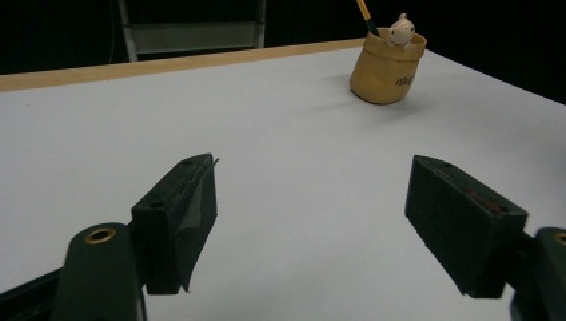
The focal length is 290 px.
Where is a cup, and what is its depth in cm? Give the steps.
Pixel: (386, 71)
Edges: (359, 54), (413, 76)
Size in the image = √((413 − 359)² + (76 − 54)²) = 58 px
Physical size ≈ 7.5 cm
Distance from the camera = focal length × physical size / size in the image = 290 × 7.5 / 58 = 37.5 cm
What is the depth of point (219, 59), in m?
0.490
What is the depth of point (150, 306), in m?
0.160
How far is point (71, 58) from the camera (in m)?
1.405
